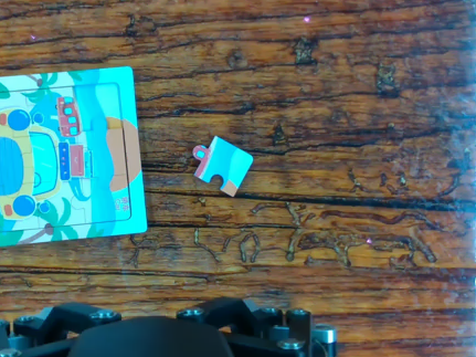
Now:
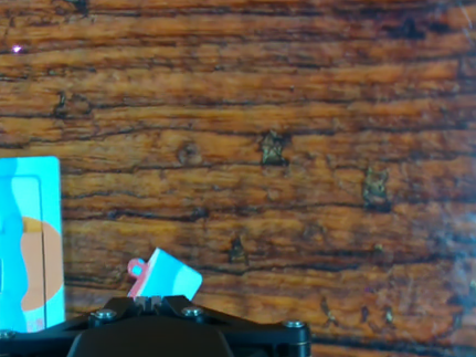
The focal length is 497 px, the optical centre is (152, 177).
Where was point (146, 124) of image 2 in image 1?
[201, 37]
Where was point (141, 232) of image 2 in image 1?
[202, 125]
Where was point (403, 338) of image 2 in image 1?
[415, 197]
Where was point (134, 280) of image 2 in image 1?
[198, 163]
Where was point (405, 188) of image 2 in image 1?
[409, 77]
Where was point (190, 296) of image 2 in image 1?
[243, 174]
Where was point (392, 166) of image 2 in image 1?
[398, 60]
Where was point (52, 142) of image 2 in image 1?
[125, 56]
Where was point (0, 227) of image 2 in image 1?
[89, 125]
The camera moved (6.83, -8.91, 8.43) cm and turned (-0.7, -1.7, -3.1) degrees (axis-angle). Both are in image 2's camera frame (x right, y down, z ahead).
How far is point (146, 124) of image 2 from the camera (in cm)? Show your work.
In image 1: (201, 37)
Lens distortion: small
With the camera's turn undone = (201, 37) rotated by (0.7, 1.7, 3.1) degrees = (224, 33)
Parallax in y = 33 - 124 = -91 px
Pixels from centre = 33 - 177 = -144 px
Depth = (focal length * move down - pixels from centre * move ahead) / parallax = (497 * (-8.91) - (-144) * 8.43) / (-91) = (-4428.27 - (-1213.92)) / (-91) = -3214.35 / (-91) = 35.3 cm
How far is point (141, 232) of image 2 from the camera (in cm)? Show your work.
In image 1: (202, 125)
Lens distortion: small
With the camera's turn undone = (202, 125) rotated by (0.7, 1.7, 3.1) degrees = (220, 122)
Parallax in y = 122 - 232 = -110 px
Pixels from centre = 122 - 177 = -55 px
Depth = (focal length * move down - pixels from centre * move ahead) / parallax = (497 * (-8.91) - (-55) * 8.43) / (-110) = (-4428.27 - (-463.65)) / (-110) = -3964.62 / (-110) = 36.0 cm
